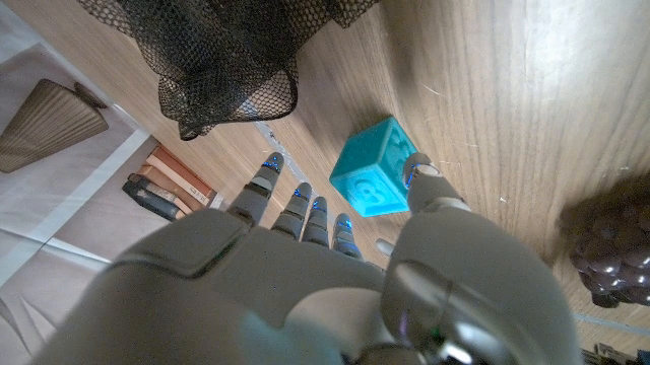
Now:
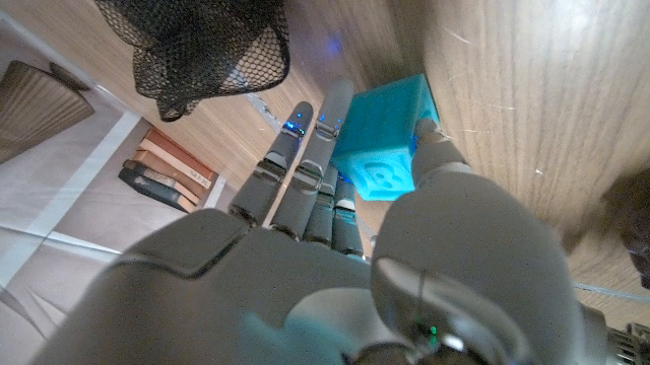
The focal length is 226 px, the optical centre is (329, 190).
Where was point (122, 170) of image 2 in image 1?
[126, 183]
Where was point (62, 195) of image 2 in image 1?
[67, 203]
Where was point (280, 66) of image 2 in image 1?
[289, 101]
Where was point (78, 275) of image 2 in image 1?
[70, 283]
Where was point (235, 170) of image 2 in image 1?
[233, 189]
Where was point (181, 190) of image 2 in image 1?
[180, 205]
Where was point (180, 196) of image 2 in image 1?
[178, 211]
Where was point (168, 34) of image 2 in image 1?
[196, 70]
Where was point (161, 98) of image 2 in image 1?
[182, 120]
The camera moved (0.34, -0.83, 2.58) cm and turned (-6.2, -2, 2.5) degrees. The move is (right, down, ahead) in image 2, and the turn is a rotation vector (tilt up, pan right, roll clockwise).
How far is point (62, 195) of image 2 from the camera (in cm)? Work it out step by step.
Same point in image 1: (67, 203)
Lens distortion: small
With the camera's turn undone = (67, 203) rotated by (6.2, 2, -2.5) degrees = (86, 189)
Disparity in x = 86 - 62 = 24 px
Pixels from centre = 86 - 329 = -243 px
Depth = (focal length * move right - pixels from centre * move ahead) / disparity = (226 * 0.34 - (-243) * 2.58) / 24 = (76.84 - (-626.94)) / 24 = 703.78 / 24 = 29.3 cm
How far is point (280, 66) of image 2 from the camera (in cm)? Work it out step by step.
Same point in image 1: (289, 101)
Lens distortion: small, but non-square pixels can throw off triangulation
Estimated depth ~ 15.9 cm
